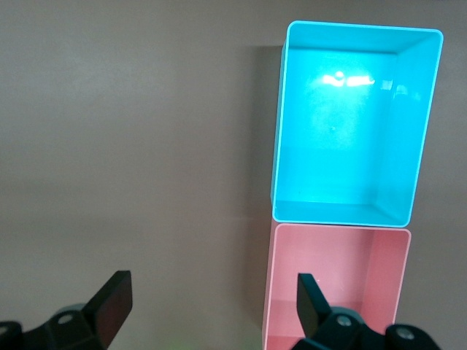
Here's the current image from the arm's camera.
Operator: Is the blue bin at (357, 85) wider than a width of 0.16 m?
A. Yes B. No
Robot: A
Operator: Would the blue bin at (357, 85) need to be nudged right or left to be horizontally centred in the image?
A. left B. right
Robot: A
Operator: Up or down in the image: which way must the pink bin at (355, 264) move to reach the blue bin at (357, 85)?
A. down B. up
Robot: B
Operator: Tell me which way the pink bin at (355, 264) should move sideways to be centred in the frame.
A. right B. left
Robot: B
